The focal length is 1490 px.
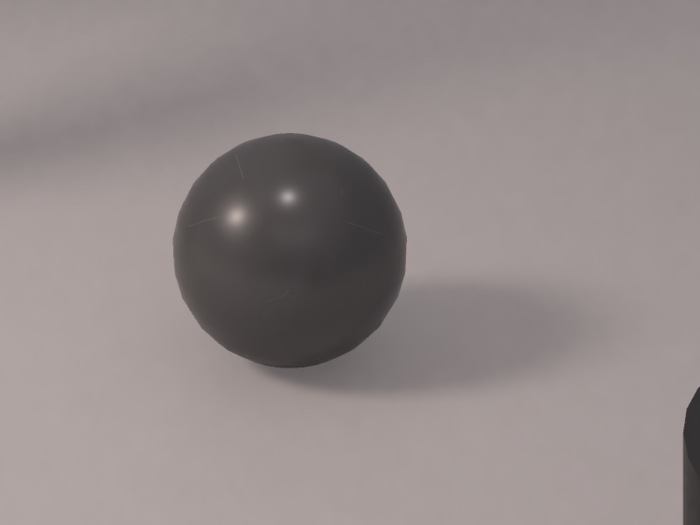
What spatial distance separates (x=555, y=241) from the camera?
20.43 inches

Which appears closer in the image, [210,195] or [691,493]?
[691,493]

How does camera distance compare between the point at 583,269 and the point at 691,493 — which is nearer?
the point at 691,493

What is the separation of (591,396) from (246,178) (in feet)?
0.378

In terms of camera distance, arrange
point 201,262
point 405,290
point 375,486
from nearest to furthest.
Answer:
1. point 375,486
2. point 201,262
3. point 405,290

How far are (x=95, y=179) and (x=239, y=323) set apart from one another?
18.1 cm

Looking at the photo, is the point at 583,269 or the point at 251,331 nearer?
the point at 251,331

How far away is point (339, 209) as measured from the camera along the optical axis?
15.70 inches

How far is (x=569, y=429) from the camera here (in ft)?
1.327

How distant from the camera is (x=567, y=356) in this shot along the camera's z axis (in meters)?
0.442

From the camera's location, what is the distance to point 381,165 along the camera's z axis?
0.583m

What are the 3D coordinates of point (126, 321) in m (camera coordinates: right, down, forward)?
(-0.069, 0.018, 0.458)

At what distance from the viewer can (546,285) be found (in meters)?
0.487

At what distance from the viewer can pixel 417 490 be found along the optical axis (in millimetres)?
376

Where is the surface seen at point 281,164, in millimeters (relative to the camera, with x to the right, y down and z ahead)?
(-19, -27, 403)

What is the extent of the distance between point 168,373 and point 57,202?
5.42 inches

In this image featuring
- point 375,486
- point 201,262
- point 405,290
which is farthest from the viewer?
point 405,290

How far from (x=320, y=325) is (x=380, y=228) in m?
0.031

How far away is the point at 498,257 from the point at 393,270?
0.334 ft

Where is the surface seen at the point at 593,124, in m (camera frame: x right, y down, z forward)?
(0.103, -0.058, 0.631)

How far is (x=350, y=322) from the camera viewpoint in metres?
0.406

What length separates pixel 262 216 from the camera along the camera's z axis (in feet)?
1.297

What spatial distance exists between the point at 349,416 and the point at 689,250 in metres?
0.164
